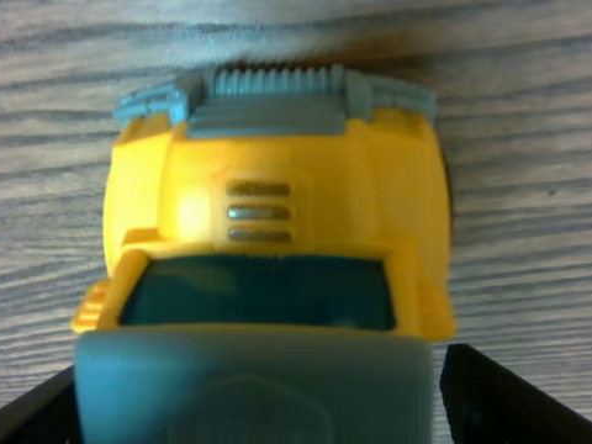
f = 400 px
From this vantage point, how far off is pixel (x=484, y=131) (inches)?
Around 3.7 in.

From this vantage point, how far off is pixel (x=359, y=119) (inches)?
Around 2.4 in.

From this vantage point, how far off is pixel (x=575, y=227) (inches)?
Around 4.0 in.

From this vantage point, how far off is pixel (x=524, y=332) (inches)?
Around 4.6 in.

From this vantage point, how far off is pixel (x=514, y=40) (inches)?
Around 3.3 in.

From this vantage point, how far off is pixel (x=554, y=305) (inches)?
Around 4.5 in.

